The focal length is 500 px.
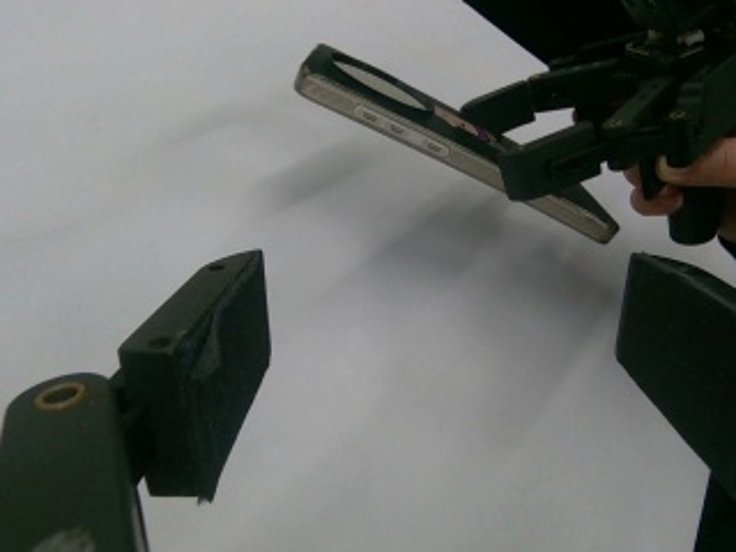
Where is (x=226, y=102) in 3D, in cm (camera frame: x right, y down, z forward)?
(-8.6, -10.6, 30.8)

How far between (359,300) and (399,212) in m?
0.072

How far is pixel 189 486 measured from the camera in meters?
0.071

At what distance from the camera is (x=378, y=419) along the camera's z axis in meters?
0.223

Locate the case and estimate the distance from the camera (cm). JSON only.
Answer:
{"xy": [428, 132], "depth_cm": 21.1}

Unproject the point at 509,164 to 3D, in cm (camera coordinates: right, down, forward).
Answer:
(5.9, -4.7, 20.6)

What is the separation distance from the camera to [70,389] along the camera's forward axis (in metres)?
0.068

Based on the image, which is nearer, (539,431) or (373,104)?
(373,104)

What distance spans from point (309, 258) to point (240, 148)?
0.083 metres

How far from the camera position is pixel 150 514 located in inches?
6.93

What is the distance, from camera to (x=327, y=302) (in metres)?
0.250

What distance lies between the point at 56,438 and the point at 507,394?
8.89 inches

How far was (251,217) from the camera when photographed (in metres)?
0.265

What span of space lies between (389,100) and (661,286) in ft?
0.521

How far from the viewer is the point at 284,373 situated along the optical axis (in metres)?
0.221

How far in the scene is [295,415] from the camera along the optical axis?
21.3 centimetres

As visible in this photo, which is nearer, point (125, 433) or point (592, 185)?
point (125, 433)
